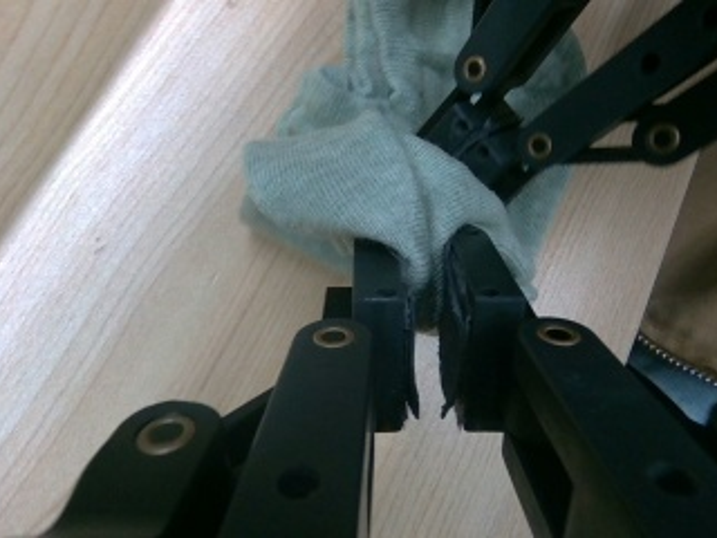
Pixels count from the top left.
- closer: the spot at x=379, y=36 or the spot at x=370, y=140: the spot at x=370, y=140
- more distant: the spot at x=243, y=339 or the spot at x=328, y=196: the spot at x=243, y=339
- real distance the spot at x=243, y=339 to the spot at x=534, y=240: 8.7cm
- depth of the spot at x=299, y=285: 13.8cm
